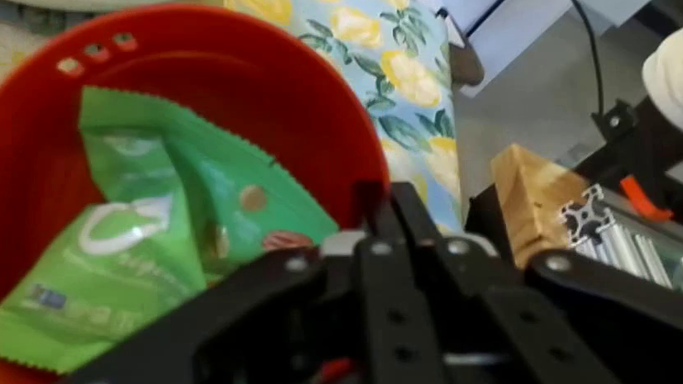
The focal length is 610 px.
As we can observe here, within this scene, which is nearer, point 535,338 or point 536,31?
point 535,338

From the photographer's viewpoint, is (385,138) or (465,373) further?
(385,138)

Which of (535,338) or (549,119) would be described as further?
(549,119)

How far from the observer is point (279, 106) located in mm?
194

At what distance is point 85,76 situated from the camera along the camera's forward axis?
0.170m

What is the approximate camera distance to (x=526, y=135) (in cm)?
228.0

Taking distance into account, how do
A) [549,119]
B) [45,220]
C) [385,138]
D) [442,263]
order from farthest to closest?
[549,119], [385,138], [45,220], [442,263]

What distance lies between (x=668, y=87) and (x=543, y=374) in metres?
1.332

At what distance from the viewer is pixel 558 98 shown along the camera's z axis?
2651 mm

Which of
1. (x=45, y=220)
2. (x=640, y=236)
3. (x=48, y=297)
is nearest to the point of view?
(x=48, y=297)

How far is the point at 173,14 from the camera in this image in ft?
0.537

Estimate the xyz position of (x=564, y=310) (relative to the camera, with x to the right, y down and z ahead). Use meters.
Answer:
(0.042, 0.022, 0.121)

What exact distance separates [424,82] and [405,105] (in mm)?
62

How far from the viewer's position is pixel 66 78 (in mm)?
166

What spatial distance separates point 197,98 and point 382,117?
38.1cm

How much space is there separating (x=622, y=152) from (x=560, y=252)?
0.442 metres

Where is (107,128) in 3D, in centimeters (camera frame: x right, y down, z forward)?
(-7.1, -1.9, 17.7)

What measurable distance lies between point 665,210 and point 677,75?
856mm

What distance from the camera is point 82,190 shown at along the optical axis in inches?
7.28

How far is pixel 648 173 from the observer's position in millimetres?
515

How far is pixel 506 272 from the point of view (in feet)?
0.419

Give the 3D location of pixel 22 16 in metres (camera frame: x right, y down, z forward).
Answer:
(-0.212, -0.117, 0.379)

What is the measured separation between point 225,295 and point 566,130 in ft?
8.435
